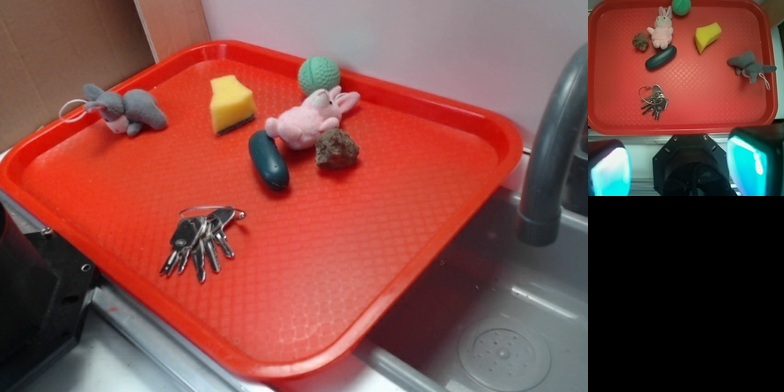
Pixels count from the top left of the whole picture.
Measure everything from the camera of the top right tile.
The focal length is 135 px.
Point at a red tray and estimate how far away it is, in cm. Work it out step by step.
Pixel: (596, 102)
Edges: (680, 17), (680, 133)
Apparent span = 133 - 17 = 116 px
Physical span: about 25.7 cm
Distance = focal length * physical span / apparent span = 135 * 25.7 / 116 = 29.9 cm
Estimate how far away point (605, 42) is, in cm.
29.1
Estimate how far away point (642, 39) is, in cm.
27.2
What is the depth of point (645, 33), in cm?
29.4
